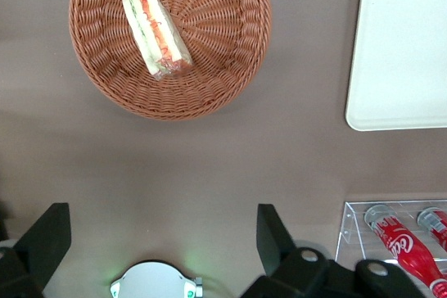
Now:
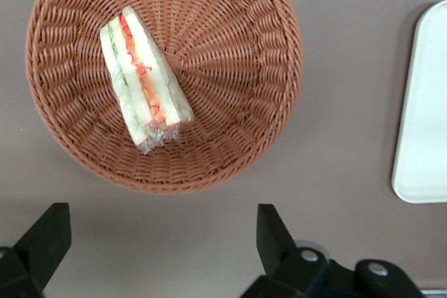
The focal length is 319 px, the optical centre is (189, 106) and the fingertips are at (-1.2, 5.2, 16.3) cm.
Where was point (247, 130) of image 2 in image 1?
[232, 72]
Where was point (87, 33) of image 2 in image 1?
[111, 0]
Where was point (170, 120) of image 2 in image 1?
[175, 58]
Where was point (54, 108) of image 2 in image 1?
[89, 56]
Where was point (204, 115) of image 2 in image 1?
[200, 61]
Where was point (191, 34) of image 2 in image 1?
out of view
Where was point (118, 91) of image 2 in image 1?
[138, 39]
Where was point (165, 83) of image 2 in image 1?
[171, 33]
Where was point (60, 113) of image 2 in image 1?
[93, 60]
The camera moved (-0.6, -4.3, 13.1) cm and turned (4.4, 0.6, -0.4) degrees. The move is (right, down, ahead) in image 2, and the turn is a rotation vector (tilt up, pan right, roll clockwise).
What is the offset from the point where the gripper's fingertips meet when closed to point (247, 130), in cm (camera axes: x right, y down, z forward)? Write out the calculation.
Match in image 1: (232, 72)
Lens distortion: small
Corrected for the turn = (232, 72) rotated by (-4.4, -0.6, 0.4) degrees = (229, 97)
Shift in y = 97 − 130 = -33 px
Pixels from centre = 97 − 106 = -9 px
Depth = (focal length × move down − pixels from centre × move ahead) / shift = (319 × (-4.3) − (-9) × 13.1) / (-33) = (-1371.7 − (-117.9)) / (-33) = -1253.8 / (-33) = 38.0 cm
Right of the camera = (x − centre x) × depth / focal length = (247 − 189) × 38.0 / 319 = 6.9 cm
Down from the camera = (y − centre y) × depth / focal length = (130 − 106) × 38.0 / 319 = 2.9 cm
Offset = (right, down, depth) − fingertips = (6.9, 2.9, 38.0) − (-1.2, 5.2, 16.3) = (8.1, -2.3, 21.7) cm
Between the fingers? no
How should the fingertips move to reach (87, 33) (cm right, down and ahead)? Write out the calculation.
Match in image 1: (111, 0)
Lens distortion: small
Corrected for the turn = (111, 0) rotated by (-4.4, -0.6, 0.4) degrees = (110, 26)
Shift in x = 110 − 87 = 23 px
Pixels from centre = 110 − 189 = -79 px
Depth = (focal length × move right − pixels from centre × move ahead) / shift = (319 × (-0.6) − (-79) × 13.1) / 23 = (-191.4 − (-1034.9)) / 23 = 843.5 / 23 = 36.7 cm
Right of the camera = (x − centre x) × depth / focal length = (87 − 189) × 36.7 / 319 = -11.7 cm
Down from the camera = (y − centre y) × depth / focal length = (33 − 106) × 36.7 / 319 = -8.4 cm
Offset = (right, down, depth) − fingertips = (-11.7, -8.4, 36.7) − (-1.2, 5.2, 16.3) = (-10.5, -13.6, 20.4) cm
Between the fingers? no
